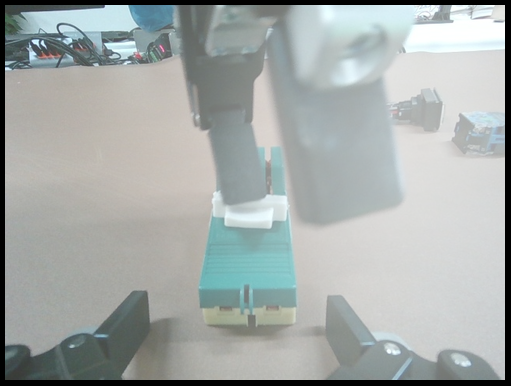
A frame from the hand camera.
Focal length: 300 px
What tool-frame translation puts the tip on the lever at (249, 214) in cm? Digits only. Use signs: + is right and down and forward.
0.7, -5.3, -0.6
